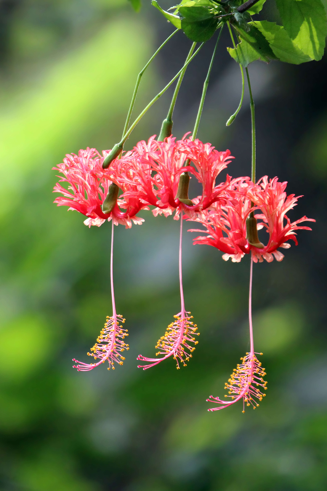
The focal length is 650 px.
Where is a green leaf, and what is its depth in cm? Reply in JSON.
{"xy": [281, 42], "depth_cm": 33.6}
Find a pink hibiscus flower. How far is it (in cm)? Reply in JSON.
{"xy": [172, 171], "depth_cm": 32.4}
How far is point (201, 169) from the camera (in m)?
0.32
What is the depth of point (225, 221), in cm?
34.9
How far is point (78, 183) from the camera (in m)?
0.35
